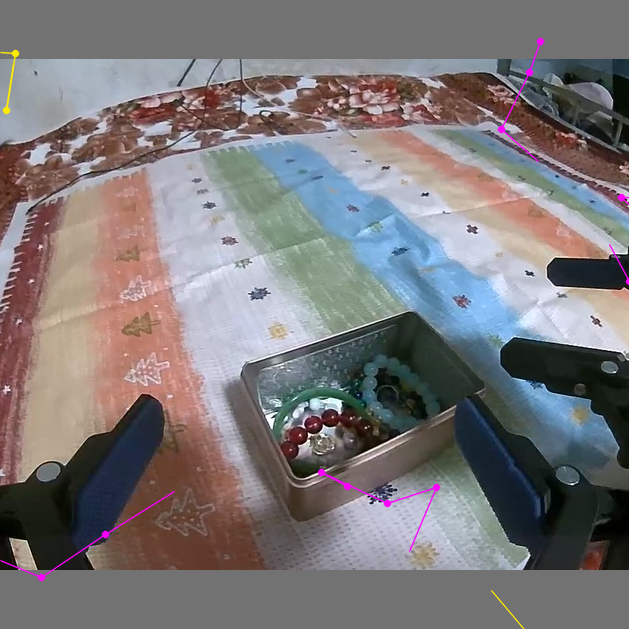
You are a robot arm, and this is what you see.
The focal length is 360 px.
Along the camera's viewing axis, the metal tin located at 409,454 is twenty-one centimetres out.
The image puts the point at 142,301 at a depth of thirty-seven centimetres.
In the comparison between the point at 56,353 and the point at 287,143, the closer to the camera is the point at 56,353.
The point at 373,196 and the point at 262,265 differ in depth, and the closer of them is the point at 262,265.
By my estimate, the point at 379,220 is forty-nine centimetres from the camera.
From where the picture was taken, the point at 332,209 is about fifty-one centimetres away.
